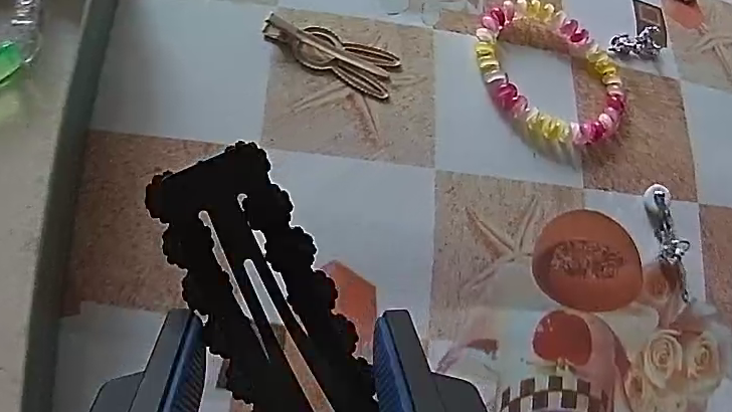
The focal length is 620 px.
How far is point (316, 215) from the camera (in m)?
0.22
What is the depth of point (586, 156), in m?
0.24
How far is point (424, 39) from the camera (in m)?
0.25
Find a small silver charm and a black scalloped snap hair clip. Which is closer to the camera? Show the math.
Small silver charm: pixel (660, 204), depth ≈ 23.4 cm
Black scalloped snap hair clip: pixel (257, 241), depth ≈ 13.0 cm
Compare the depths: 13.0 < 23.4
Closer to the camera: black scalloped snap hair clip
